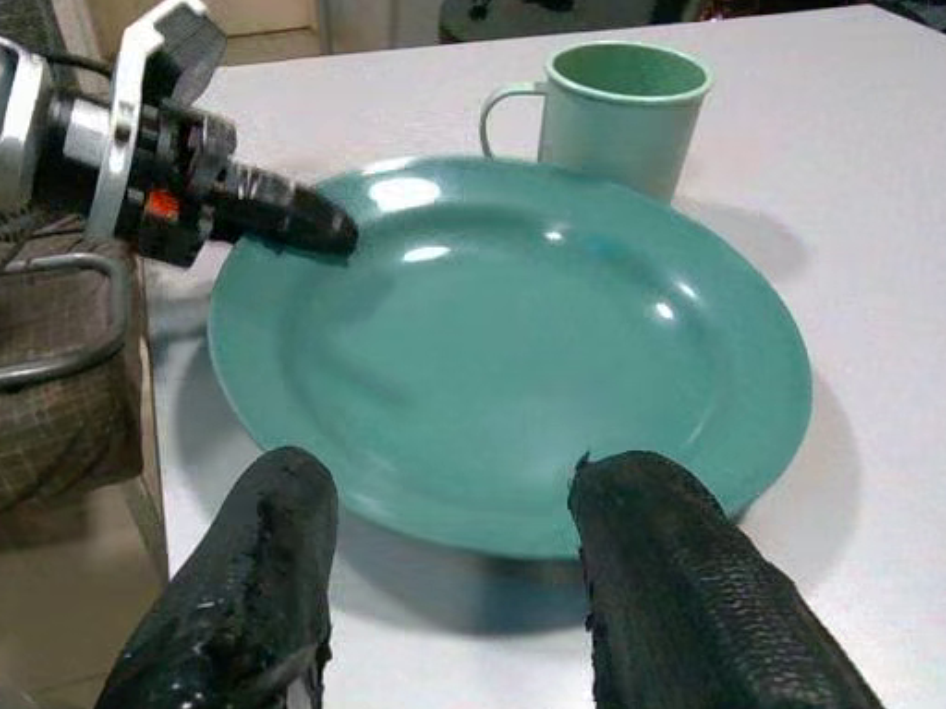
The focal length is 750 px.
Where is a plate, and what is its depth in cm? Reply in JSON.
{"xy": [521, 320], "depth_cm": 33.8}
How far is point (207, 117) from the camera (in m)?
0.285
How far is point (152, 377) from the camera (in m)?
0.319
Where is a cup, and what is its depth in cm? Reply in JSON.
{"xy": [619, 98], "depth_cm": 33.9}
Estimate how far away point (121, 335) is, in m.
0.765
